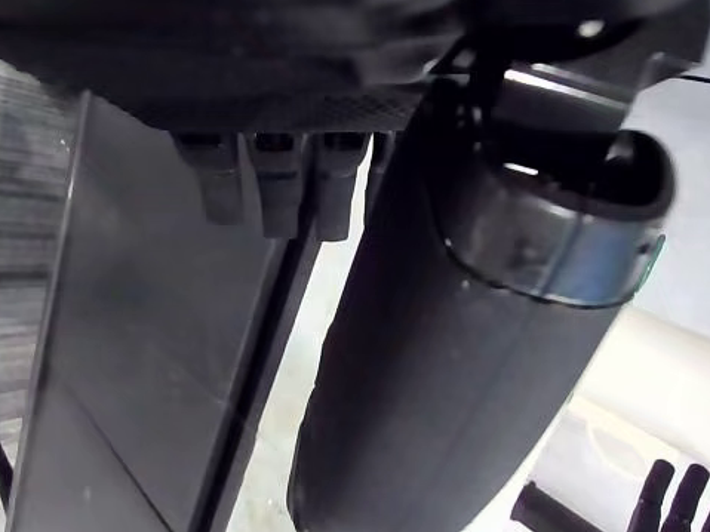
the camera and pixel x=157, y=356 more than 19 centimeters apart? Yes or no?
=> yes
